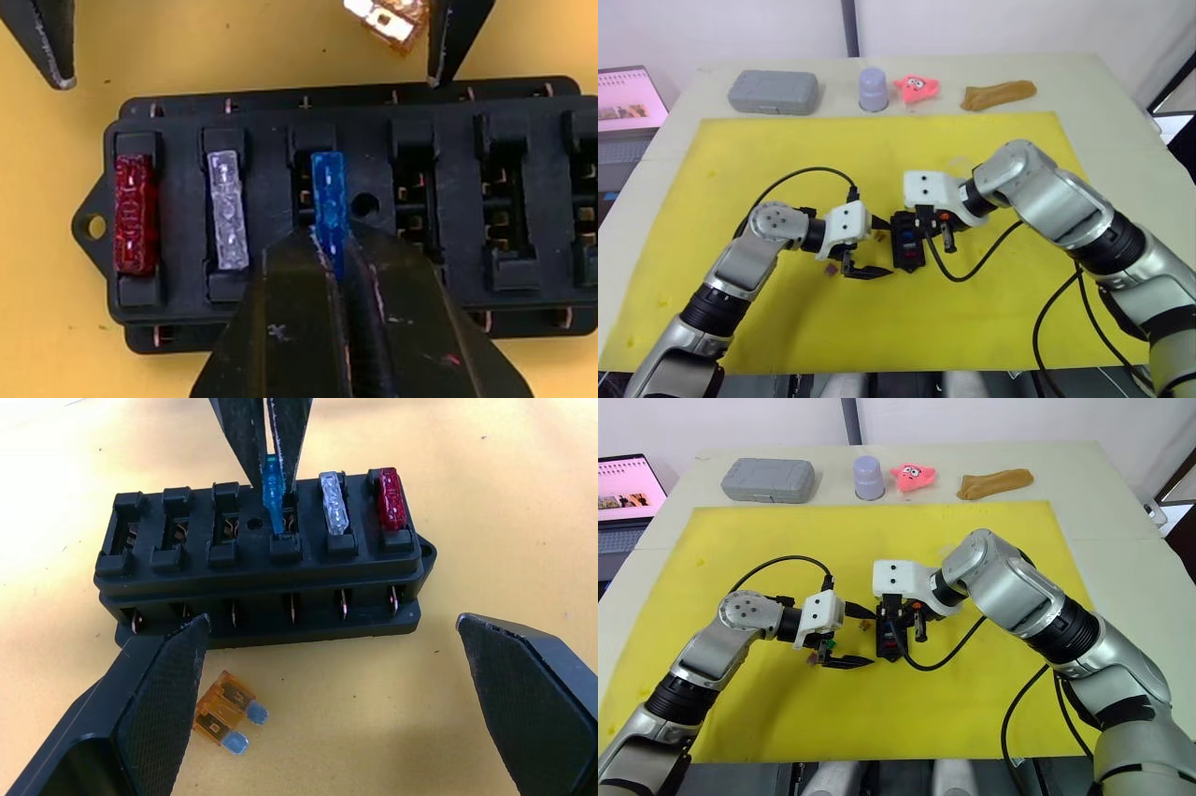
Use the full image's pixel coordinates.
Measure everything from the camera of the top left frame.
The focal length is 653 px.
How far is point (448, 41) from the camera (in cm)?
11.5
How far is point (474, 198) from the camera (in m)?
0.110
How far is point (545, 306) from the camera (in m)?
0.111
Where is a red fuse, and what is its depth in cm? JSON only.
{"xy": [134, 216], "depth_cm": 10.6}
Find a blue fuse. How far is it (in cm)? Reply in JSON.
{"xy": [326, 192], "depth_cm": 10.2}
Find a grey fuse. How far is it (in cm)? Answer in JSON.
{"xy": [224, 209], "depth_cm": 10.7}
